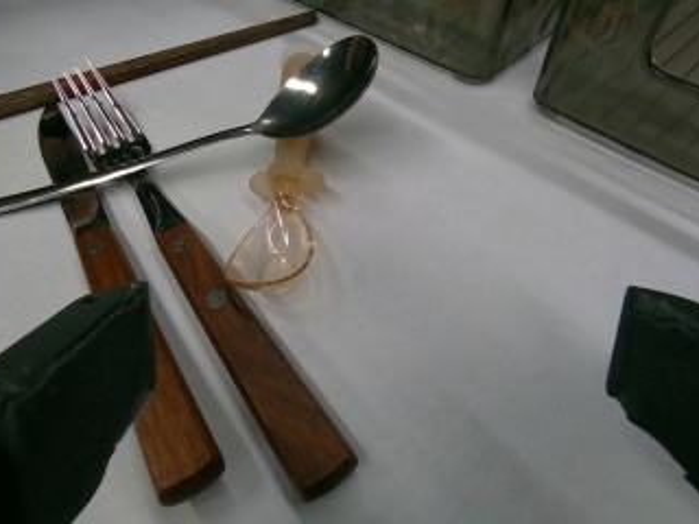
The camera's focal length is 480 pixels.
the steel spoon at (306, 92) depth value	16.5 centimetres
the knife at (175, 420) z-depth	11.8 centimetres
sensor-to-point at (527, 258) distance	15.4 centimetres
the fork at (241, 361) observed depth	12.8 centimetres
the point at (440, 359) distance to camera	13.4 centimetres
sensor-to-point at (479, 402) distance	12.6 centimetres
